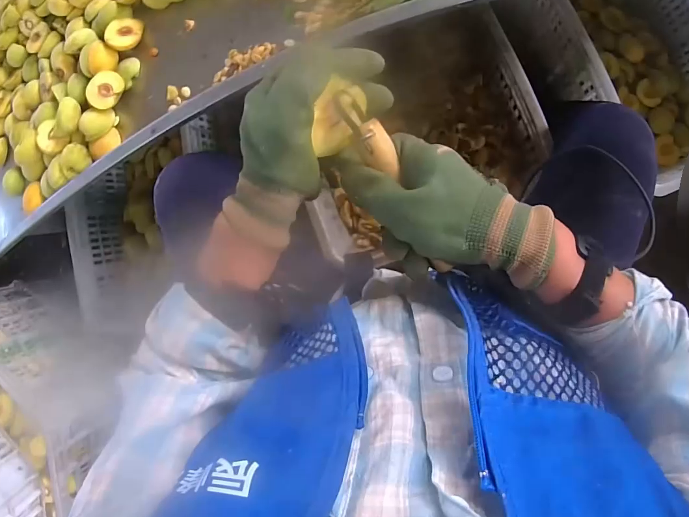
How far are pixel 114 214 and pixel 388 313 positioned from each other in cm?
78.6

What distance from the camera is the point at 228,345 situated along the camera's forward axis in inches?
10.91

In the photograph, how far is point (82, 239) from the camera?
727 mm

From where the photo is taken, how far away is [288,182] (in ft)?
0.833

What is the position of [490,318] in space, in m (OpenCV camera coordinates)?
(0.089, 0.036, 0.231)

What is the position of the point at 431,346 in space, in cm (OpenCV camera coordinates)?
(5.4, 5.4, 23.8)

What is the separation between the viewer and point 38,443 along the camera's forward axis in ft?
1.414

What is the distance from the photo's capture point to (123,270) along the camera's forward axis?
0.810 meters

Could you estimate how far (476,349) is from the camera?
0.632 ft

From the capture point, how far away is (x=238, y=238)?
0.878ft

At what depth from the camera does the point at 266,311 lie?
12.19 inches

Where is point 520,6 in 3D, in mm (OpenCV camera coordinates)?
(346, -497, 617)

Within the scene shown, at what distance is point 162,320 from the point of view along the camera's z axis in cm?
28.0

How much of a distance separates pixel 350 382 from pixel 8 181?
741 mm

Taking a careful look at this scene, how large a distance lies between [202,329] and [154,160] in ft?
2.263

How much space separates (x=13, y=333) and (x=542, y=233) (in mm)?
896

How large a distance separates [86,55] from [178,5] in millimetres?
157
